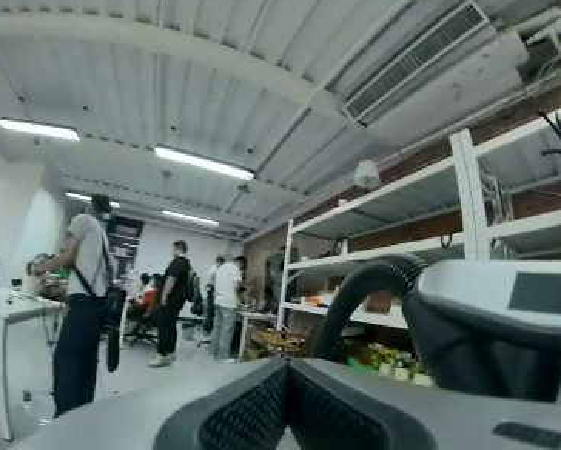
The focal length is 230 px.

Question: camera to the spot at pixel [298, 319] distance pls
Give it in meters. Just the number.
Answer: 3.32

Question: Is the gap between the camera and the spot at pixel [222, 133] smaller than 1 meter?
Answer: Nope

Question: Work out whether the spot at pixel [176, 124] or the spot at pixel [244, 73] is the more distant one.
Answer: spot at pixel [176, 124]

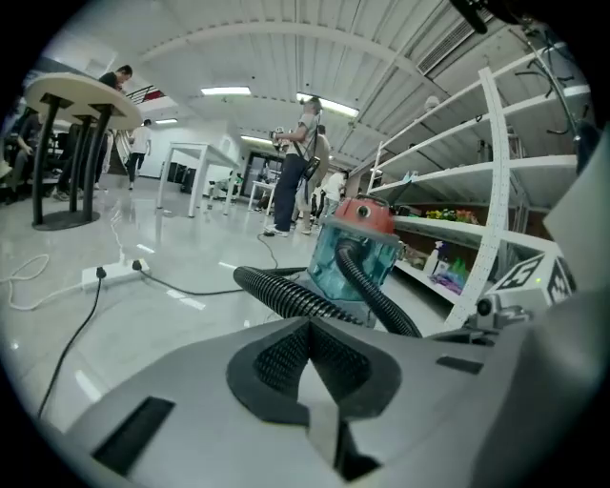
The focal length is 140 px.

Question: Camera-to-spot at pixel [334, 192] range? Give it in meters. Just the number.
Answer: 3.37

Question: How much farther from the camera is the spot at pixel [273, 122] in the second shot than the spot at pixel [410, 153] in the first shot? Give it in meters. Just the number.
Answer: 1.62

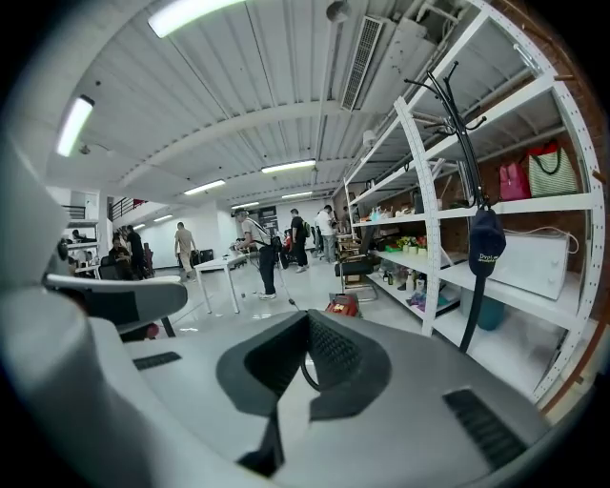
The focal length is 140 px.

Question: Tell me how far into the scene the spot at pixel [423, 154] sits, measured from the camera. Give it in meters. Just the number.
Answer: 0.78

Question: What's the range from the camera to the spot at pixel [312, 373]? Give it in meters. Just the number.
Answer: 0.84

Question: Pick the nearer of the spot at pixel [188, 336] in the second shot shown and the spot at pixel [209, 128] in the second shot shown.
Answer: spot at pixel [188, 336] in the second shot shown

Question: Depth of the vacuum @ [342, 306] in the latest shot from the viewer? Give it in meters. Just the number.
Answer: 1.02

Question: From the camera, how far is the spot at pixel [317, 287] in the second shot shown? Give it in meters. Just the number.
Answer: 0.49

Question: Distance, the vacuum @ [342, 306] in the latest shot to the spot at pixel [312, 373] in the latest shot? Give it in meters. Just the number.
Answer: 0.56

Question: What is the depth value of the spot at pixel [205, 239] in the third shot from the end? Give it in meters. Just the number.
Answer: 5.99

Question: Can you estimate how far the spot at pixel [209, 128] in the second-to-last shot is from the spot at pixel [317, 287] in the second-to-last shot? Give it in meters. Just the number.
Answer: 6.12

